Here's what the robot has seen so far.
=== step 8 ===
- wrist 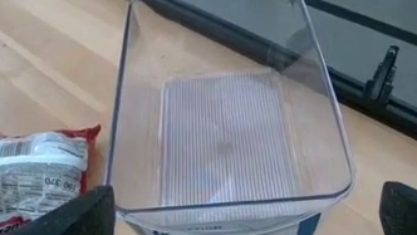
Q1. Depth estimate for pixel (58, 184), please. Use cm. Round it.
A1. 33 cm

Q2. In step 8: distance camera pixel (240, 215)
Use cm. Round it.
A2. 24 cm

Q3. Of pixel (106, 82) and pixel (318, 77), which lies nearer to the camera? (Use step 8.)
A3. Pixel (318, 77)

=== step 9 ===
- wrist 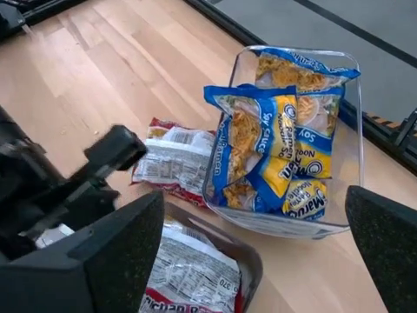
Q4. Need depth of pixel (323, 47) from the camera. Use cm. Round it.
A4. 171 cm

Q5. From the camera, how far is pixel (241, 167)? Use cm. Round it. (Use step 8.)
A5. 37 cm

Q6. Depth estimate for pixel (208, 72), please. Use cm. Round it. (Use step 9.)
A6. 51 cm

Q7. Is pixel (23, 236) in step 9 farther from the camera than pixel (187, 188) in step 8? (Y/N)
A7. N

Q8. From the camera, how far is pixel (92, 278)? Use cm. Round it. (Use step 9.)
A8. 6 cm

